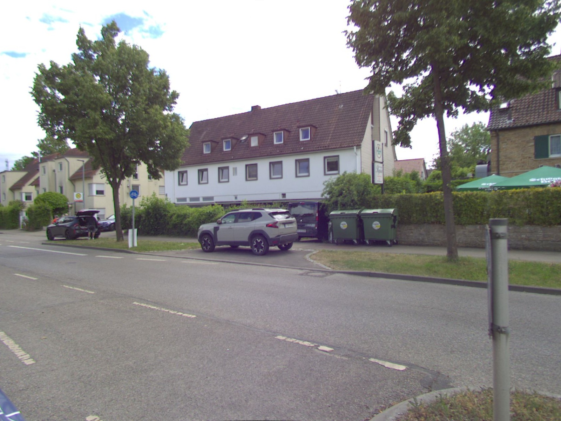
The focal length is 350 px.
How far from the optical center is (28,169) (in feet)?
188

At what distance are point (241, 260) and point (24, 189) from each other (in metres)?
55.2

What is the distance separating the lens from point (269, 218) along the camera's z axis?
12.2 metres

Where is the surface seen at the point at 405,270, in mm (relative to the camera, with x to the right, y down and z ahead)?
(3044, 1427, 8757)

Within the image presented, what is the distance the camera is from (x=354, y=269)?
9416 millimetres

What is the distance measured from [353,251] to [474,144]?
49543 millimetres

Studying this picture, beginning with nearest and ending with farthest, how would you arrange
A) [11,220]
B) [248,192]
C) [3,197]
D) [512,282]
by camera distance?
[512,282] → [248,192] → [11,220] → [3,197]

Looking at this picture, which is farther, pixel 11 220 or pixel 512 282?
pixel 11 220

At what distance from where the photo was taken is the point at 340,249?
13.7 metres

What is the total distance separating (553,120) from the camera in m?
22.1

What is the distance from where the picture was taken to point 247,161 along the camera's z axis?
31.0 meters

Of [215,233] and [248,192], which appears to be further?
[248,192]

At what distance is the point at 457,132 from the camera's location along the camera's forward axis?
5486 cm

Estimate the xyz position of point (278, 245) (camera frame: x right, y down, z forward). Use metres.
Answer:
(-0.08, 1.21, 12.39)

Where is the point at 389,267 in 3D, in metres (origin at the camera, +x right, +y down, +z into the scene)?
(2.78, 1.41, 9.12)

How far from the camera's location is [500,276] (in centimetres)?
767

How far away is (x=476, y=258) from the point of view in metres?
10.00

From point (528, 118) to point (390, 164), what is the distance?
37.2 ft

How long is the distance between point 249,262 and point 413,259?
15.9 feet

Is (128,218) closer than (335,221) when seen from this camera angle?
No

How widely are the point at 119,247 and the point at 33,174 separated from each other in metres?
47.4

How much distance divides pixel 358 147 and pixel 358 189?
12.1 metres

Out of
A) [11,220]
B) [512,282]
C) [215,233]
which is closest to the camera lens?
[512,282]
